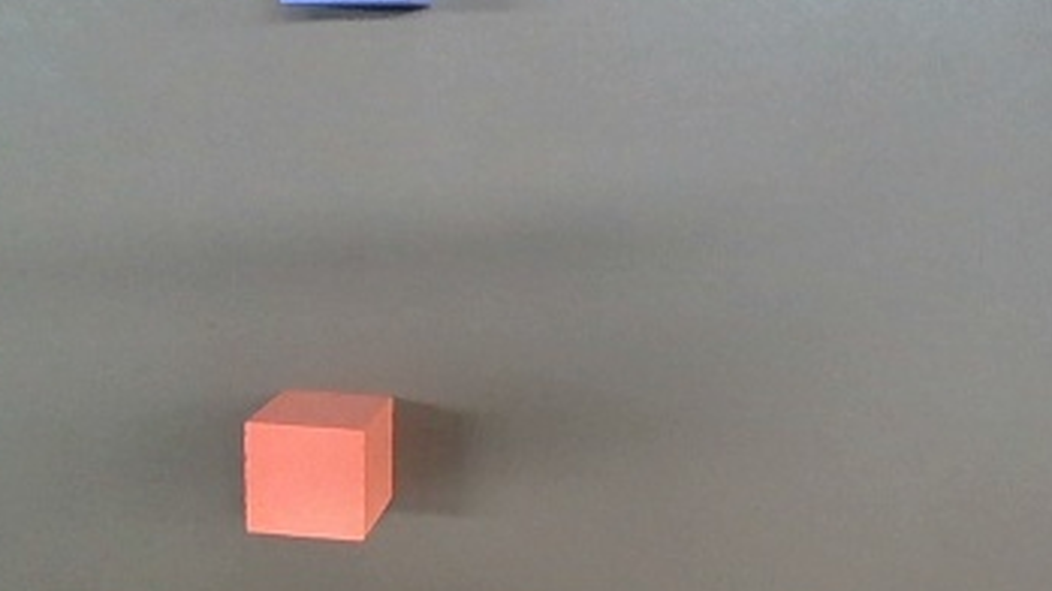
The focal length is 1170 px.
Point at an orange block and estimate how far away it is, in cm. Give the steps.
Position in the image: (318, 465)
Edge pixels: (244, 463), (388, 468)
Apparent span = √((388 - 244)² + (468 - 463)²) = 144 px
Physical span ≈ 7.3 cm
Distance = focal length · physical span / apparent span = 1170 · 7.3 / 144 = 59.3 cm
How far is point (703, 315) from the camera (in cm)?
63.0
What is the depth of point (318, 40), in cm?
60.8
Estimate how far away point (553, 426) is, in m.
0.65
